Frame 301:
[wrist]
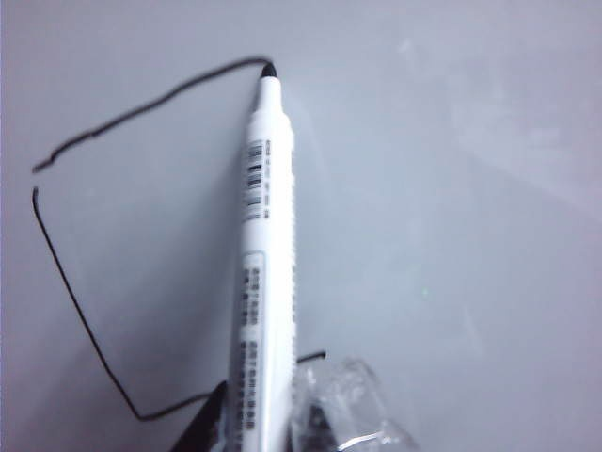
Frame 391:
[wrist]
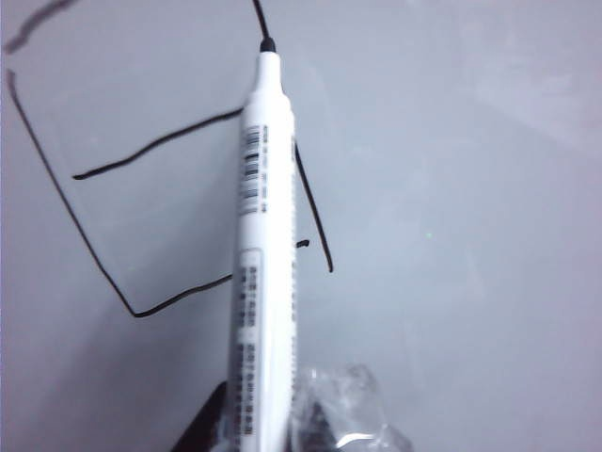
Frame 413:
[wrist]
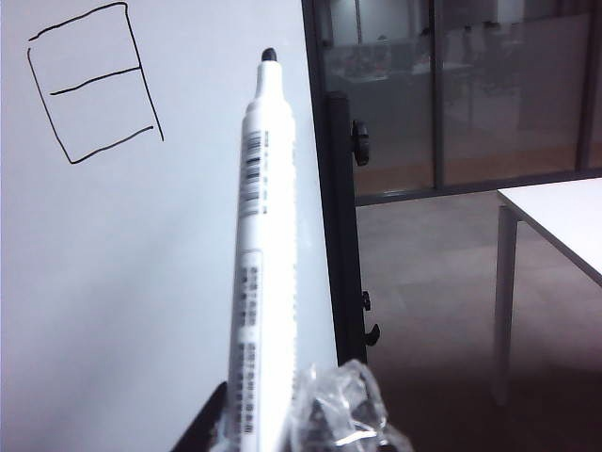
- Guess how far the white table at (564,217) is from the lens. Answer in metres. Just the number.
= 1.010
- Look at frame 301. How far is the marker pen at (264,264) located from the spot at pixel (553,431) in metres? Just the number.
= 0.154
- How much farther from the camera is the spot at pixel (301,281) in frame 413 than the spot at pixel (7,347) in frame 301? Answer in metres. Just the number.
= 0.329
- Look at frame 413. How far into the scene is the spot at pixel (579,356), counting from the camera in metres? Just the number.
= 1.621
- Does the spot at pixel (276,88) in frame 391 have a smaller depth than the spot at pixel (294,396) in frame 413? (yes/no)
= no
